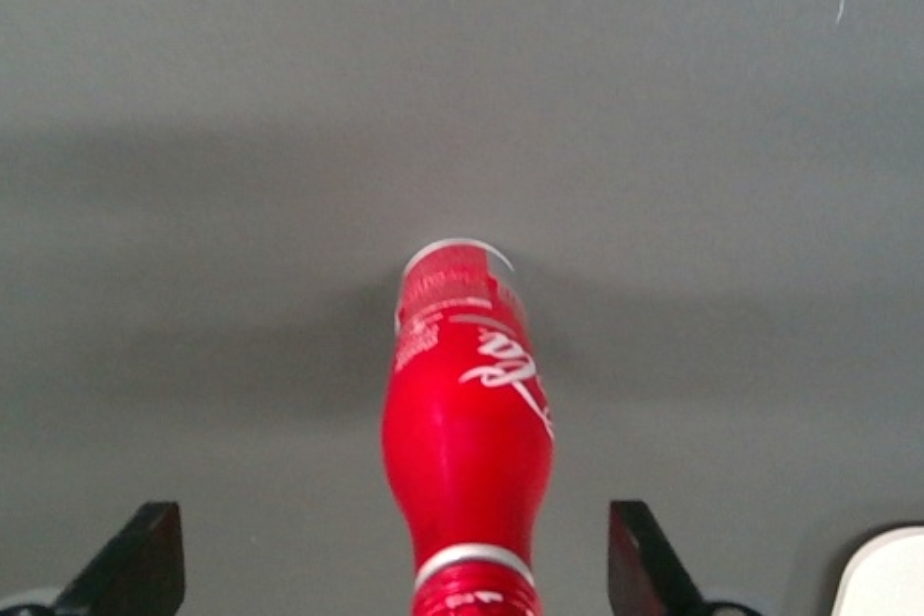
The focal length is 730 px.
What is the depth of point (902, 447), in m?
0.344
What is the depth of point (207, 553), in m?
0.357
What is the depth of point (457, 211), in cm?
29.3
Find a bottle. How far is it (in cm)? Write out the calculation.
Pixel: (468, 434)
Edge pixels: (387, 474), (547, 474)
Apparent span = 547 - 387 = 160 px
Physical span ≈ 4.0 cm
Distance = focal length * physical span / apparent span = 730 * 4.0 / 160 = 18.2 cm
